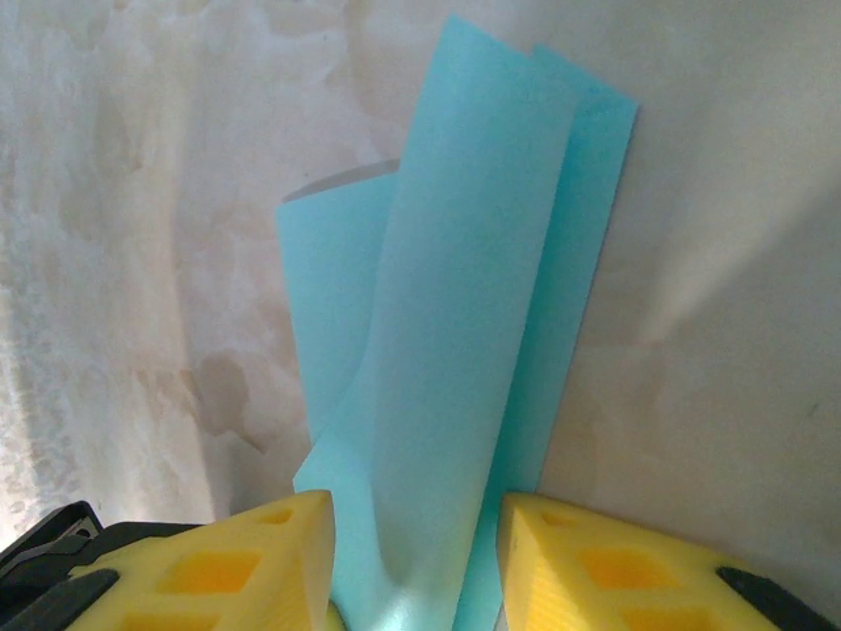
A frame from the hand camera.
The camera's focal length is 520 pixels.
Operator: Would you say the end effector should go up or down, in its camera view, to point directly at the paper at (x=460, y=329)? Use a full sentence.
Robot: In the wrist camera image, pointing straight at the paper at (x=460, y=329) requires the gripper to move up.
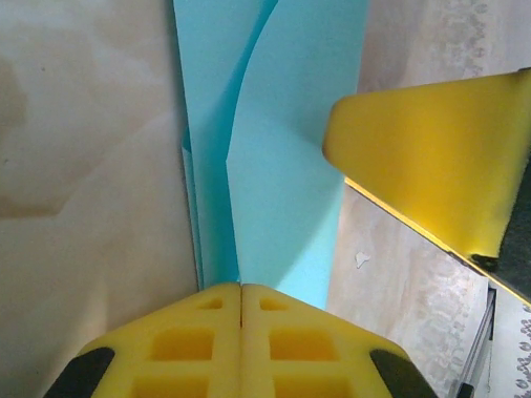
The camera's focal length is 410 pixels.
Operator: Would you say the end effector should go up or down, in its camera view, to point directly at the paper at (x=266, y=88)? Use a full sentence.
Robot: In the wrist camera image, pointing straight at the paper at (x=266, y=88) requires the gripper to move up.
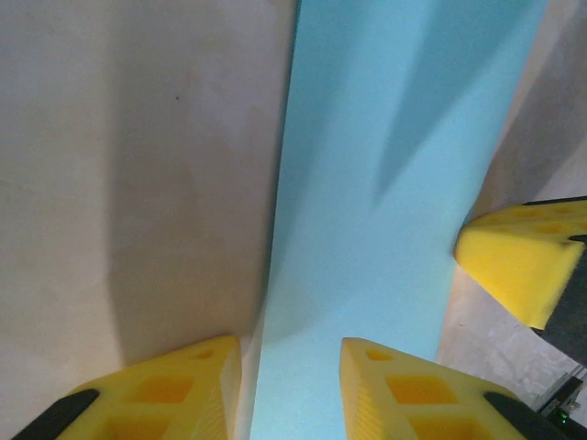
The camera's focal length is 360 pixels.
Operator: Would you say the end effector should go up or down, in its camera view, to point directly at the blue sheet at (x=386, y=183)? Use a full sentence.
Robot: In the wrist camera image, pointing straight at the blue sheet at (x=386, y=183) requires the gripper to move up.
